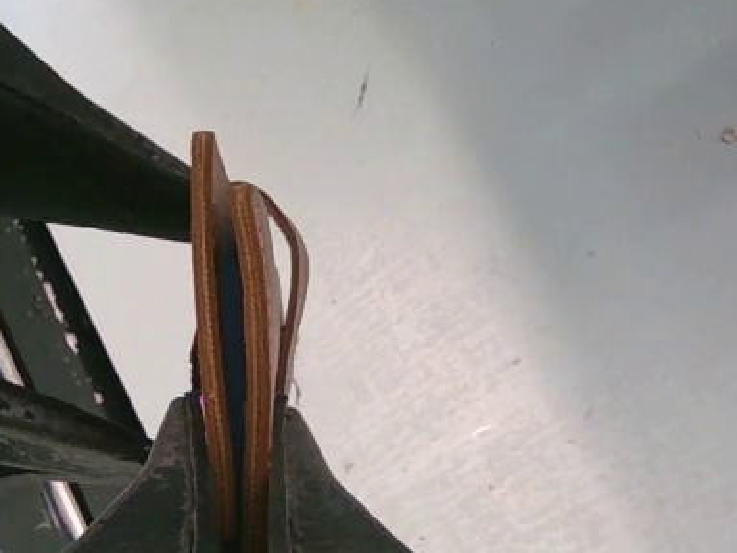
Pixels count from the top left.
<question>In this picture, how far from the camera is the point at 37,312?</question>
<answer>38.7cm</answer>
<question>Which one is closer to the lens, the point at 482,277 or the point at 206,125, in this image?</question>
<answer>The point at 482,277</answer>
<question>Which is closer: the point at 499,93, the point at 142,68?</question>
<answer>The point at 499,93</answer>
